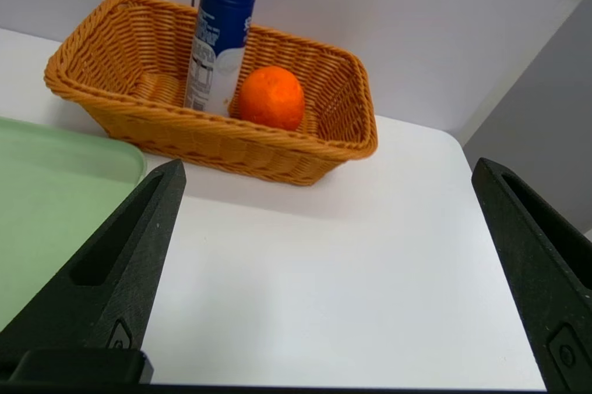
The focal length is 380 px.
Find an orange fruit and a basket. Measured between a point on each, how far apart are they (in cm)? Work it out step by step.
Orange fruit: pixel (270, 98), depth ≈ 38.8 cm
Basket: pixel (117, 68), depth ≈ 40.6 cm
Offset across the image ≈ 17.0 cm
Depth offset = 40.6 − 38.8 = 1.8 cm
Distance = √(offset across the image² + depth offset²) = √(17.0² + 1.8²) = 17.1 cm
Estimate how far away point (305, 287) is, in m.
0.336
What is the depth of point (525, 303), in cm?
8.9
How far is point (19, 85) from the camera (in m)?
0.409
